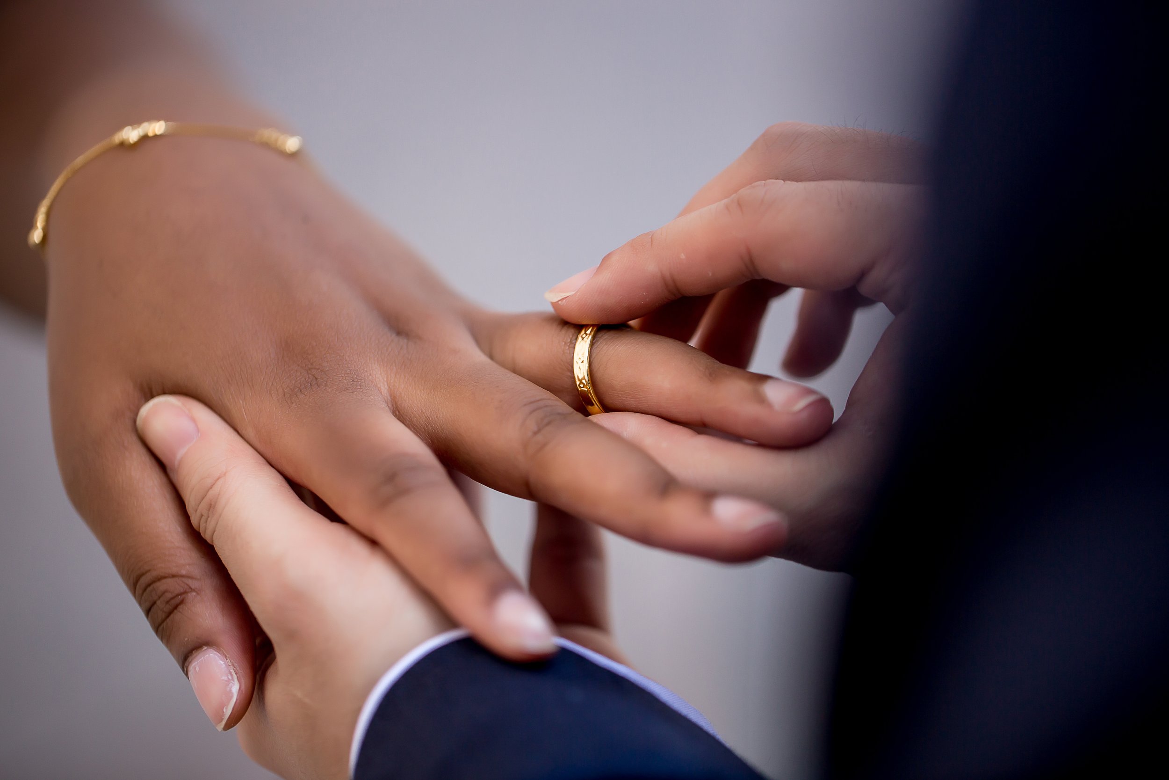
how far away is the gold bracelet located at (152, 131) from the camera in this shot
208 millimetres
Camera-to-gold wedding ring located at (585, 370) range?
168 millimetres
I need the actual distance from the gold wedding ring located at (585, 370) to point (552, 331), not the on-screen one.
13 millimetres
